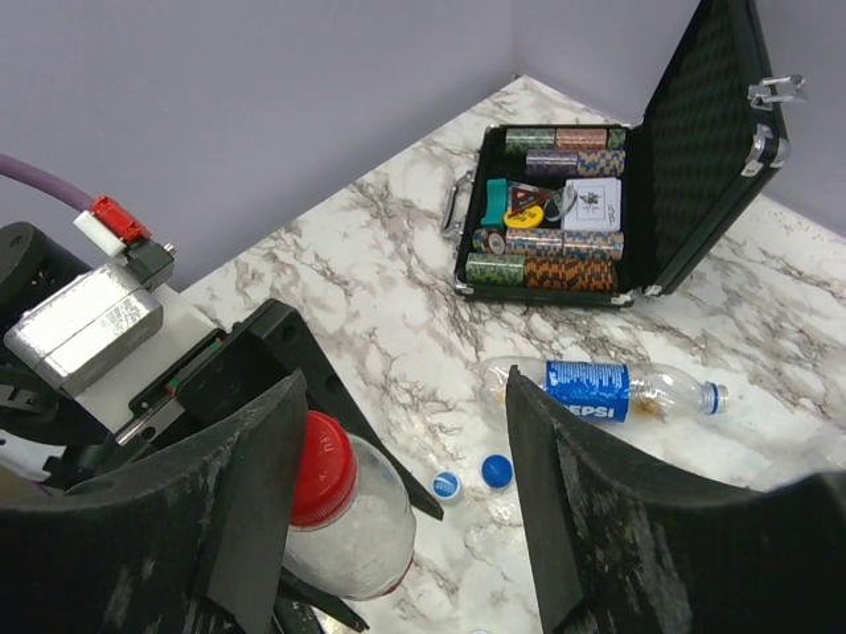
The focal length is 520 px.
### Trimming a strip off just one side edge, which side, left or right, would you crop to cut out the red cap at x=327, y=468 but keep the blue cap at x=497, y=472?
left

### Suppose a leash fixed at the camera lets a toy go as far as the blue cap at x=497, y=472 at most. Could the toy get to the red cap at x=327, y=468?
yes

### Looking at the front of a transparency of this image, is the bottle at x=353, y=525 on the right or left of the blue cap at x=497, y=472?
left

### At a constant speed, which of the bottle at x=353, y=525 or the blue cap at x=497, y=472 would the camera reach later if heading straight for it?
the blue cap

